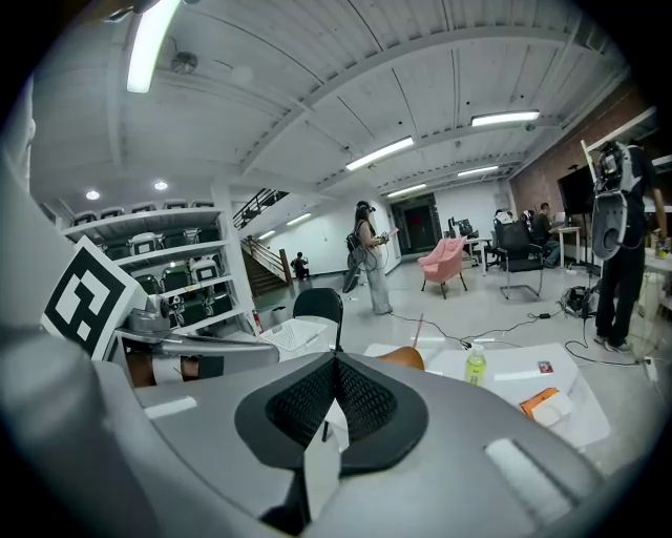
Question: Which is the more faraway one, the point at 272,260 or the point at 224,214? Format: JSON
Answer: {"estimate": "point at 272,260"}

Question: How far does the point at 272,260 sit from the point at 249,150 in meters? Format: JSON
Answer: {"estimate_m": 3.38}

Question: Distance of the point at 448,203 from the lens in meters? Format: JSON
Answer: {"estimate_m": 4.44}

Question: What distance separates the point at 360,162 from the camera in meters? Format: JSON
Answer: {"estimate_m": 2.36}

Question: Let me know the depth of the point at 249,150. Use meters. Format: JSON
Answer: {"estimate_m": 1.90}

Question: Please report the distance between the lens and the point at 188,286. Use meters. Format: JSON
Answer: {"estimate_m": 1.28}

